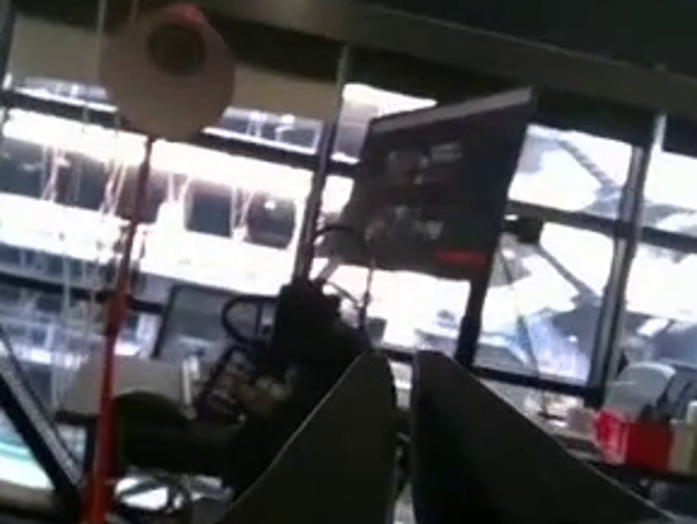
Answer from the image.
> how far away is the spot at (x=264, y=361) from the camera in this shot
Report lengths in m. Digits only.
0.62
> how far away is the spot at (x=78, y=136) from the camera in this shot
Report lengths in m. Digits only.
3.38
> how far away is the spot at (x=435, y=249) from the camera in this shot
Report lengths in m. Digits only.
1.28
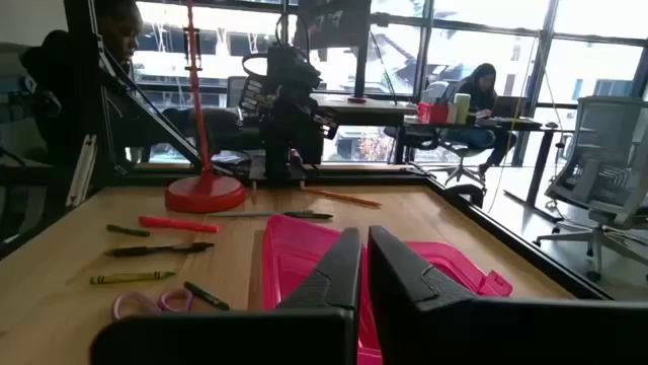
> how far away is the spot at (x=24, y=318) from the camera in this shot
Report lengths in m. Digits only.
0.33
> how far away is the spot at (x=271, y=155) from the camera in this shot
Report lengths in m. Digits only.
0.73
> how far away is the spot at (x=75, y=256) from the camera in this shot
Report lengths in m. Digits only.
0.43
